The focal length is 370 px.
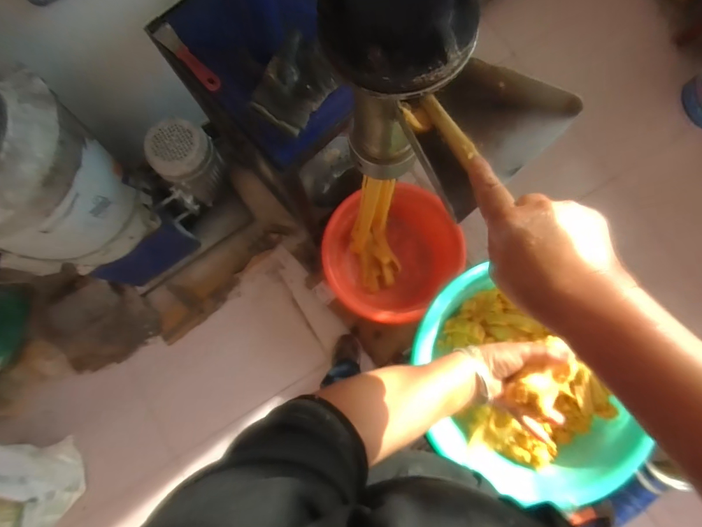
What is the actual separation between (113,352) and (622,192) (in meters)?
2.074

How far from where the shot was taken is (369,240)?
1325 millimetres

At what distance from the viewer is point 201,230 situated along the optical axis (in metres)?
1.353

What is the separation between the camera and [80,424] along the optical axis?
4.664 feet

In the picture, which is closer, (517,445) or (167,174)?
(517,445)

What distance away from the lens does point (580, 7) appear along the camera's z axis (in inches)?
71.11

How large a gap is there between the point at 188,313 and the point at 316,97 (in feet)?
3.275

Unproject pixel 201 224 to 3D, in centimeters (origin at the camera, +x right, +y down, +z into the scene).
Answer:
(-53.6, -14.1, 134.5)

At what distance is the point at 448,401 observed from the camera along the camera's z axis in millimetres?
411

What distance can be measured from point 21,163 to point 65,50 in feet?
1.217

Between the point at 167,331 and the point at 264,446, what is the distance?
1293 mm

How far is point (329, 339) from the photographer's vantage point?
4.442ft

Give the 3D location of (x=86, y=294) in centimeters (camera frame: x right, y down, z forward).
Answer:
(-100.2, 11.7, 142.1)

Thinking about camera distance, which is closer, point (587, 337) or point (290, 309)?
point (587, 337)

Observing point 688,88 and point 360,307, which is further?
point 688,88

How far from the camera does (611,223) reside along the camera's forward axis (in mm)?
1528

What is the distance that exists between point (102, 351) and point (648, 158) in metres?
2.164

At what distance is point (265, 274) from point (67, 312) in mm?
734

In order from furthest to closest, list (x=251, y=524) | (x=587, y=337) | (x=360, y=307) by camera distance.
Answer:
1. (x=360, y=307)
2. (x=587, y=337)
3. (x=251, y=524)

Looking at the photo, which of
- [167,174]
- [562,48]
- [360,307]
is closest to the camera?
[167,174]

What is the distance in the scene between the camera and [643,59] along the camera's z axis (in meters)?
1.744

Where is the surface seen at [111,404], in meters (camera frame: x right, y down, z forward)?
(-0.908, 0.533, 1.423)

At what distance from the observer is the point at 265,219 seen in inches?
54.22
